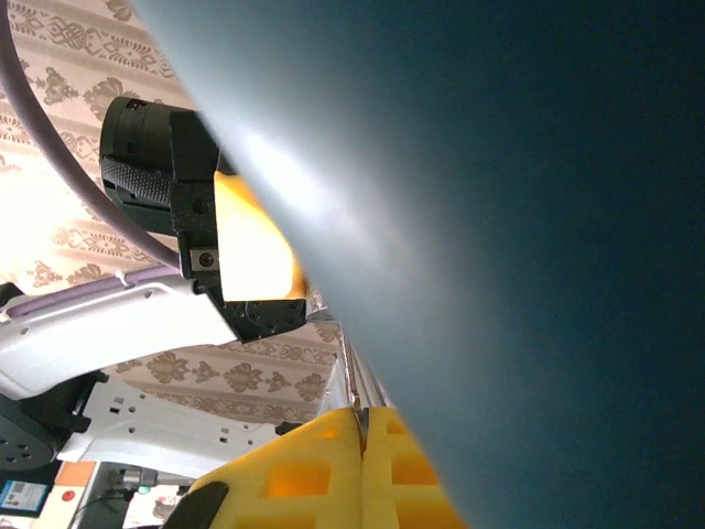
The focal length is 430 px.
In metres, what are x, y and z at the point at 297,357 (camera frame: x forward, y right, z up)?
(0.809, -0.109, -0.176)

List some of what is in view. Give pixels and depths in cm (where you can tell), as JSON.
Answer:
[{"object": "slab", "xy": [529, 220], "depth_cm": 3.4}, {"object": "thin metal strip", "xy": [350, 375]}]

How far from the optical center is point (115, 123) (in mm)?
210

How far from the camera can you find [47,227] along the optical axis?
640mm

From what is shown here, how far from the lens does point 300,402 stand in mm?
852

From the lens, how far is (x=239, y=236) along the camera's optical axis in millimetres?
106

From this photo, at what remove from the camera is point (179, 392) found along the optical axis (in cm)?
78.3

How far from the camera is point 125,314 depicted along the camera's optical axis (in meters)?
0.278

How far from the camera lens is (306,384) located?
83.7cm

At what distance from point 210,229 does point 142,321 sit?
151 millimetres

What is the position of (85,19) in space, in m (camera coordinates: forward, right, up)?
(0.550, -0.350, 0.317)

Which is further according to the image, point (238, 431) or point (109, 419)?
point (238, 431)

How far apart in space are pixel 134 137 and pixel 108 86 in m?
0.474

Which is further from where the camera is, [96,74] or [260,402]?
[260,402]

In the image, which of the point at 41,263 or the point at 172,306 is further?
the point at 41,263

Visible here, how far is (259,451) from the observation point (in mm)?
72

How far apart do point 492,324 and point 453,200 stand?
0.011 metres

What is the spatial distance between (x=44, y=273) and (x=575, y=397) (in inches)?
31.79
